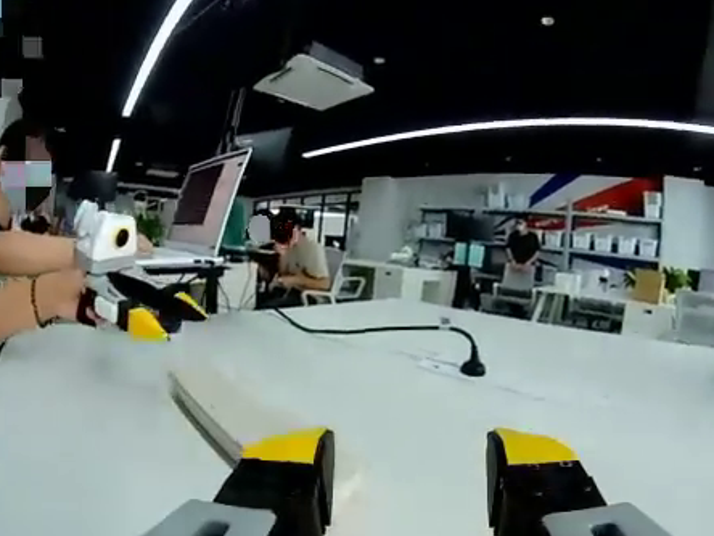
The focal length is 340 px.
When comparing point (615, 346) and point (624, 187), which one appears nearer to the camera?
point (615, 346)

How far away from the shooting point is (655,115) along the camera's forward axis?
2.363m

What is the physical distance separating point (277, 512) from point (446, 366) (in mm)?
476

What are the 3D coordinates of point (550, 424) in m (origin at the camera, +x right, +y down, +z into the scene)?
(0.203, 0.170, 0.294)

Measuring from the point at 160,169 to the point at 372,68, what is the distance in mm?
3693

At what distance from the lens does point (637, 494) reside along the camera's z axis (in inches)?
5.85

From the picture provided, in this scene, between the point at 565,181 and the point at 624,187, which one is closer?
the point at 624,187

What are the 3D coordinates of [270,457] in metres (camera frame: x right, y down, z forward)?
(-0.027, 0.054, 0.086)

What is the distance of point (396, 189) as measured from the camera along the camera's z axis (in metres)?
5.652

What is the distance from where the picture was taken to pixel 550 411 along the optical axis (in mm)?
327

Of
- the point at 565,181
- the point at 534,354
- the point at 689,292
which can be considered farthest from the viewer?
the point at 565,181

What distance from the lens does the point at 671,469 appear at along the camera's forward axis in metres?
0.162

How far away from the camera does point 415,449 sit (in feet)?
0.864

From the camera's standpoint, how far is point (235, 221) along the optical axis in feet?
6.091

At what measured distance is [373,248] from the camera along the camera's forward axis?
18.288ft

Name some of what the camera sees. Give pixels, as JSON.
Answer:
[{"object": "case", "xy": [232, 409]}]

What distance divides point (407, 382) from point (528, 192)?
5.225 meters

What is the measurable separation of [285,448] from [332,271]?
9.022 ft
